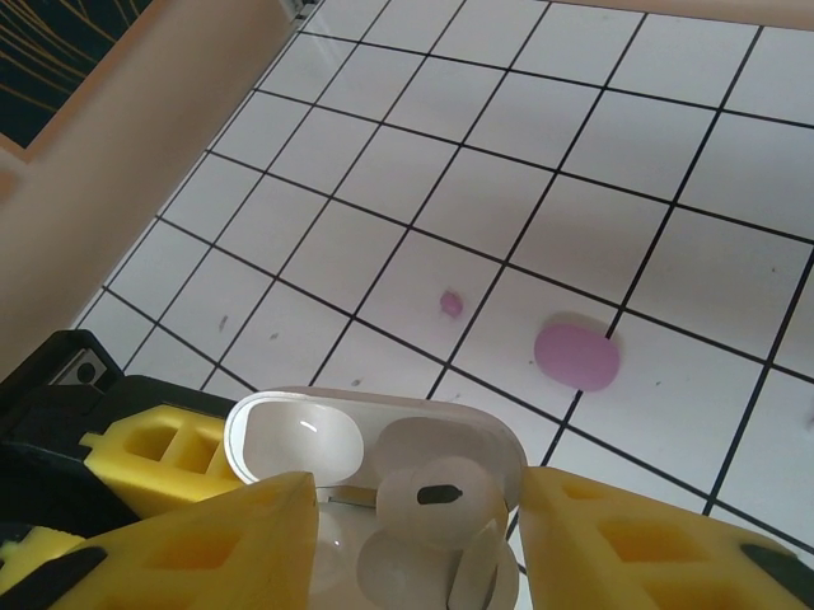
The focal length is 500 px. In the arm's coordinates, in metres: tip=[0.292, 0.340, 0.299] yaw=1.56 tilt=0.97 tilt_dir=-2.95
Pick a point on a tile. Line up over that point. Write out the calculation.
Tile: pixel (742, 270)
Going straight down, the gripper lands at: (417, 495)
Offset right in the image ≈ 0.169 m
Offset up in the image ≈ 0.179 m
Image right, in the arm's axes = (cos(yaw), sin(yaw)) = (cos(1.56), sin(1.56)) = (0.011, 1.000)
Image up, in the arm's axes = (-sin(yaw), cos(yaw)) = (-1.000, 0.011)
Move = offset right × image right + offset up × image up = 0.169 × (0.011, 1.000) + 0.179 × (-1.000, 0.011) = (-0.177, 0.171) m
Target = tip + move = (0.292, 0.340) + (-0.177, 0.171) = (0.115, 0.511) m
Distance to move = √((-0.177)² + 0.171²) = 0.246 m
Lined up before the move (within 0.02 m)? 0.246 ≥ 0.02, so no
